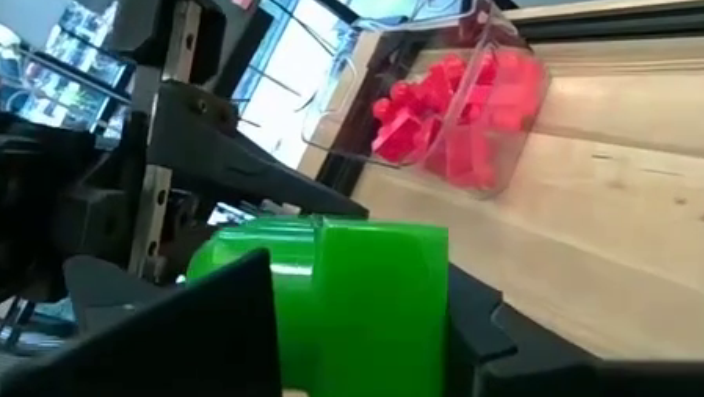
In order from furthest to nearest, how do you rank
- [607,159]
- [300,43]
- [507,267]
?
[300,43]
[507,267]
[607,159]

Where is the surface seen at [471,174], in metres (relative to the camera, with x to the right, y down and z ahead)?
(0.108, -0.022, 0.470)

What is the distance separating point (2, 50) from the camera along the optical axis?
281.7cm

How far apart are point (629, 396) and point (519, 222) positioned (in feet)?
1.437

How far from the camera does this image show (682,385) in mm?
38

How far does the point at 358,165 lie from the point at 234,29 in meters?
0.450

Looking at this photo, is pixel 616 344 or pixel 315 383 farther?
pixel 616 344

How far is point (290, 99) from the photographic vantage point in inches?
122.77

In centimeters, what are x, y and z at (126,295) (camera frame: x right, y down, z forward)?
(-3.2, 1.4, 7.2)

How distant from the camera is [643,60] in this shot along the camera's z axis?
1.375 feet

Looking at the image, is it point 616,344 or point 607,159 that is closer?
point 616,344

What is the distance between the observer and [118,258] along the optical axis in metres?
0.179

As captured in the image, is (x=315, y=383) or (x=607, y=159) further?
(x=607, y=159)

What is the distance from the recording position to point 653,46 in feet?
1.370

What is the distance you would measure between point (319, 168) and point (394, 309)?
0.679 m

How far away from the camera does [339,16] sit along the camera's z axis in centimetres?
273.5

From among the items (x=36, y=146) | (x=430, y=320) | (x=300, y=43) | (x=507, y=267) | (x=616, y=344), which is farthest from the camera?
(x=300, y=43)

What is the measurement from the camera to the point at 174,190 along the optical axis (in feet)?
0.629

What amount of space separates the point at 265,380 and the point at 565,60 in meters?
0.498

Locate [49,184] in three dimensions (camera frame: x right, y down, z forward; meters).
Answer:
(-0.100, -0.005, 0.164)

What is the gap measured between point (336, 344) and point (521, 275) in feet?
1.280

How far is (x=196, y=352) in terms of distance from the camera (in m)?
0.053

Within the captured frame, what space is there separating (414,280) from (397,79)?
0.630m
